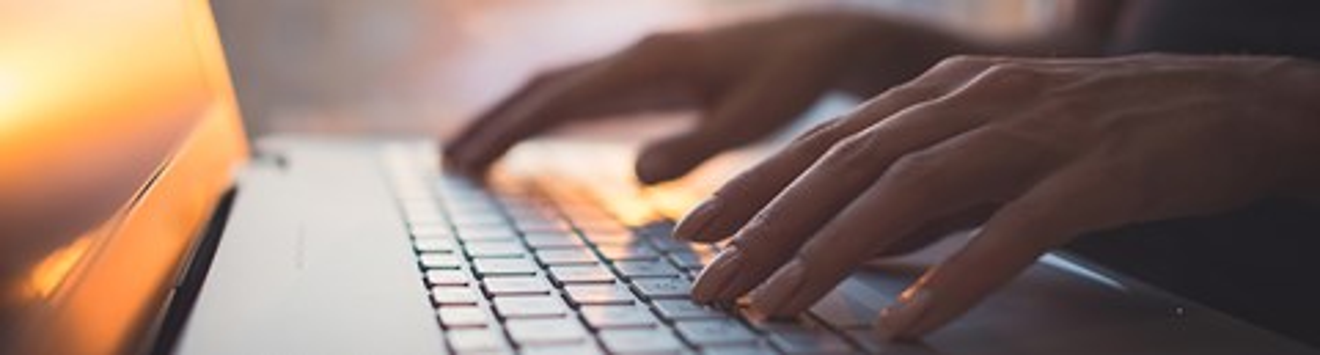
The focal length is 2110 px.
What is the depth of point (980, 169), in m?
0.419
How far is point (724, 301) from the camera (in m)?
0.417
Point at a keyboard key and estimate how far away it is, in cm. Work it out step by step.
Location: (716, 331)
Edges: (675, 326), (754, 334)
Size in the image = √((754 - 675)² + (334 - 326)²) = 79 px
Physical size ≈ 1.5 cm
Distance = focal length · physical size / size in the image = 2110 · 1.5 / 79 = 40.1 cm
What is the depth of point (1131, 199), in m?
0.417
